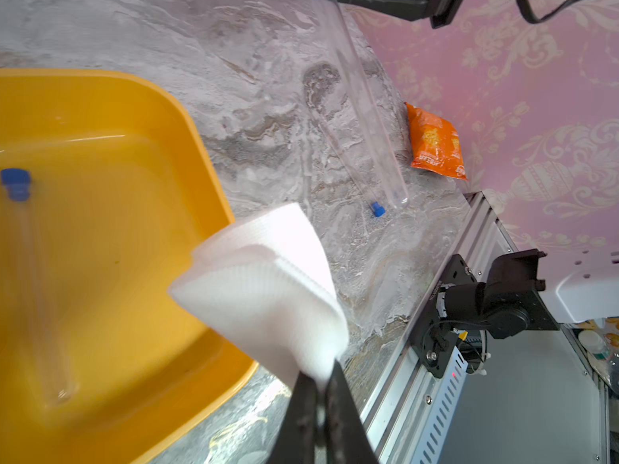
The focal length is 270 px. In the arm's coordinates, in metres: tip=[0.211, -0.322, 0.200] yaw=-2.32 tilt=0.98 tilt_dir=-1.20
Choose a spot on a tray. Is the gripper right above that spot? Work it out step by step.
Tray: pixel (108, 234)
Where the gripper would land: (210, 350)
Offset right in the image ≈ -0.094 m
Offset up in the image ≈ 0.086 m
Image right, in the arm's axes = (cos(yaw), sin(yaw)) = (cos(-2.32), sin(-2.32)) = (-0.681, -0.732)
Image up, in the arm's axes = (-sin(yaw), cos(yaw)) = (0.732, -0.681)
Move = offset right × image right + offset up × image up = -0.094 × (-0.681, -0.732) + 0.086 × (0.732, -0.681) = (0.127, 0.010) m
Goal = tip + move = (0.211, -0.322) + (0.127, 0.010) = (0.338, -0.312) m
Distance to move = √(0.127² + 0.010²) = 0.127 m
Lined up (within 0.02 m)? 0.127 ≥ 0.02, so no
